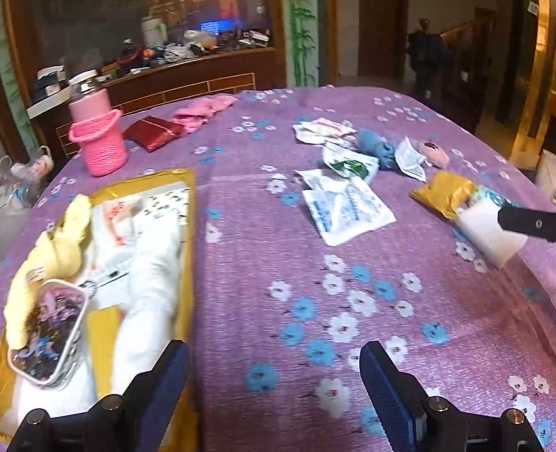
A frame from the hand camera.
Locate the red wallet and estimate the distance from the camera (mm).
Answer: (152, 130), 507mm
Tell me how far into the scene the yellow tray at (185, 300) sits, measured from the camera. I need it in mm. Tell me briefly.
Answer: Roughly 177mm from the viewpoint.
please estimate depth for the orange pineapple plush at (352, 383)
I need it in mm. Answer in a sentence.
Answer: I'd need a view that shows the orange pineapple plush, and this one doesn't.
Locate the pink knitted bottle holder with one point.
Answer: (96, 141)
